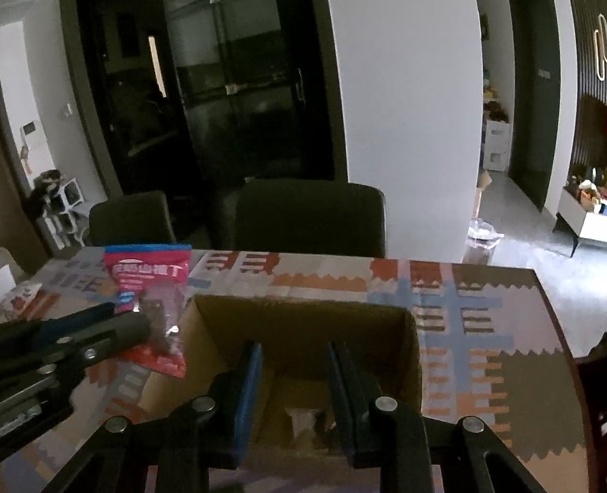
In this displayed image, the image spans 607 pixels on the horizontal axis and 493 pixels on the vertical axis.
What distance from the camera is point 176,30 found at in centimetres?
108.8

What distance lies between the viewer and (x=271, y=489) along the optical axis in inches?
9.63

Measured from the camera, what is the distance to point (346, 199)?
2.045 ft

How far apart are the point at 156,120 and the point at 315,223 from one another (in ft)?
4.786

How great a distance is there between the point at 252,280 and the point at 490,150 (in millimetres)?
3315

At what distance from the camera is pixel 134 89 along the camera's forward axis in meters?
1.413

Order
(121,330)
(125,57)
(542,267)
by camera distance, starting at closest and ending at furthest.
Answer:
(121,330) → (125,57) → (542,267)

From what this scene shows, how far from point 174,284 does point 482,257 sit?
164.7 cm

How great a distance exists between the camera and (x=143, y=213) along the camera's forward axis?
79.2 cm

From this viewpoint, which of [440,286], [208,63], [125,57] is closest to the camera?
[440,286]

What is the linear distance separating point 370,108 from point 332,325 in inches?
41.80

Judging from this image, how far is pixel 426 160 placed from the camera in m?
1.163

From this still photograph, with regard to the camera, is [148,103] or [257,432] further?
[148,103]

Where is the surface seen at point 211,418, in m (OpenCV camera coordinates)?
(-0.025, 0.047, 0.069)

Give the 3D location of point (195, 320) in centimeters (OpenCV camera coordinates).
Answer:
(-12.0, 8.1, 30.6)

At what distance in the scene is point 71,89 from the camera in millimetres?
1229

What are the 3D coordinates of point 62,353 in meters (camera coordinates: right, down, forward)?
(-0.091, 0.038, 0.078)

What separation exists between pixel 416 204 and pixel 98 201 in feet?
6.584

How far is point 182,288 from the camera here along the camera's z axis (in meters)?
0.161

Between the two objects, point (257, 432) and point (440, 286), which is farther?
point (440, 286)

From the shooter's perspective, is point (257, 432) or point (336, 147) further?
point (336, 147)

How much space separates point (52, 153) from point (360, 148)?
2154mm

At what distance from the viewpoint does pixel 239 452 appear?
0.202ft
